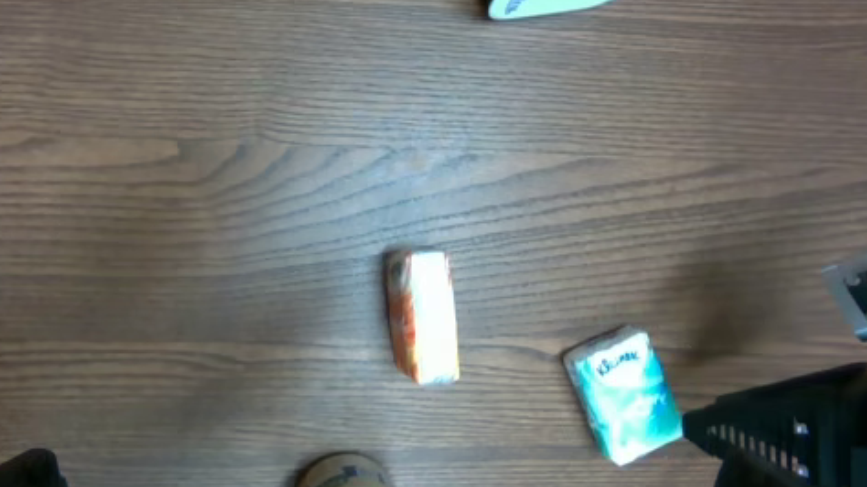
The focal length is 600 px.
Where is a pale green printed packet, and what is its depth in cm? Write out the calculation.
Location: (615, 367)
Endpoints: (601, 337), (648, 451)
Apparent size = sqrt((648 - 601)**2 + (451 - 337)**2) = 123 px
Physical size ~ 7.8 cm
Distance = focal length * physical size / apparent size = 600 * 7.8 / 123 = 38.0 cm
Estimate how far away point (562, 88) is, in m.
0.386
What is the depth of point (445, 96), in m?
0.377
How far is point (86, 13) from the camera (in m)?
0.348
